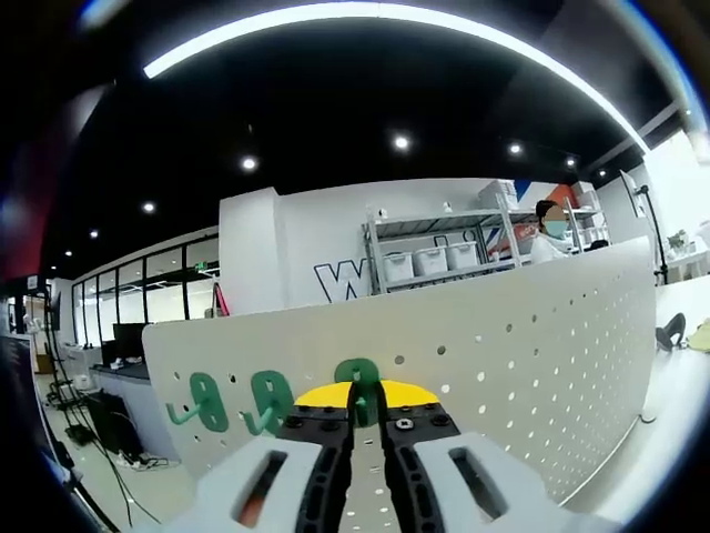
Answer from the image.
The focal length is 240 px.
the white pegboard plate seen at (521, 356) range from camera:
13cm
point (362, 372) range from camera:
12cm
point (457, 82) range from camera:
164cm
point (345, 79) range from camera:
166cm
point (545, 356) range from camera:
13cm
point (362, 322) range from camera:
13cm
